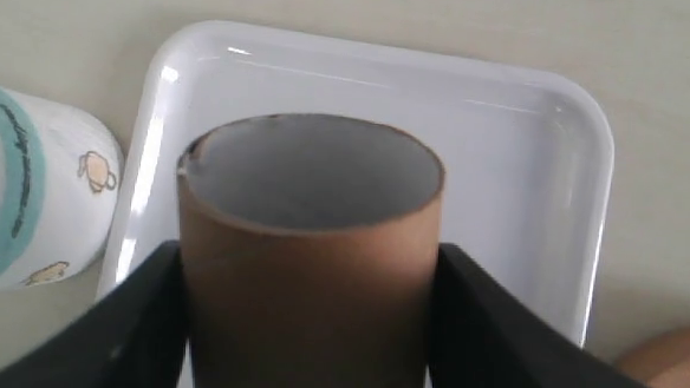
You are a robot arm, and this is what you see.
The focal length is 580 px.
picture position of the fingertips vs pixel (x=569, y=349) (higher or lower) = higher
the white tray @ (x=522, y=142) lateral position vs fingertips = right: 9cm
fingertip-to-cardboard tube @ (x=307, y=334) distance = 3cm
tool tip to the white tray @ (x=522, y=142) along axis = 12cm
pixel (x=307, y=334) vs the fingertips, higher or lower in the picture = lower
